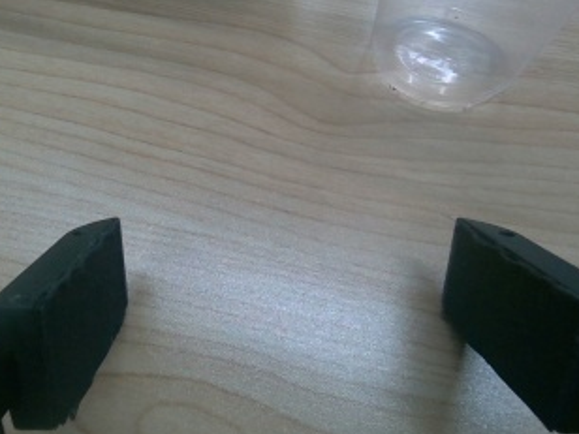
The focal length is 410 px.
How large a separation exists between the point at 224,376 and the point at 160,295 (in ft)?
0.084

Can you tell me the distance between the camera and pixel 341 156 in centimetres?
12.6

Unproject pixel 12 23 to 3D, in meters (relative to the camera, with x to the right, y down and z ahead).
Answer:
(-0.106, -0.074, 0.146)

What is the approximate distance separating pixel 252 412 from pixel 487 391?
54mm

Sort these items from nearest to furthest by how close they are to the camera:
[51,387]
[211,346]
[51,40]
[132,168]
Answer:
[51,387] → [211,346] → [132,168] → [51,40]

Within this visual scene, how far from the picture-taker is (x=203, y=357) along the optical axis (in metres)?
0.095

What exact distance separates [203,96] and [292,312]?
0.077 m

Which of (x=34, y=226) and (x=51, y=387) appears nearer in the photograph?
(x=51, y=387)

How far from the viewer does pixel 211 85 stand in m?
0.137

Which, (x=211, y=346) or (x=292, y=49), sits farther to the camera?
(x=292, y=49)

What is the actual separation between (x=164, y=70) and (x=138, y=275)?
0.075 meters

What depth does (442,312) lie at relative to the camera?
10.5 cm

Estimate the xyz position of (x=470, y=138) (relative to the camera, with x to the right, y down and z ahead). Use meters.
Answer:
(0.056, -0.025, 0.133)

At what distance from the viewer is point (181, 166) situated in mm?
120

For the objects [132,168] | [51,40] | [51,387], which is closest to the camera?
[51,387]

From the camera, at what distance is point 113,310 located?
0.082 metres

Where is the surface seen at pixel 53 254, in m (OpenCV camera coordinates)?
(-0.042, 0.007, 0.069)

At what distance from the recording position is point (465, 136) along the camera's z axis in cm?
13.4

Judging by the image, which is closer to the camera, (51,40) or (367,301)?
(367,301)

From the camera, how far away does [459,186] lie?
4.88 inches

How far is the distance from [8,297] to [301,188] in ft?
0.262

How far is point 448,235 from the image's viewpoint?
0.380ft

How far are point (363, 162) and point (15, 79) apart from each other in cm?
12.1
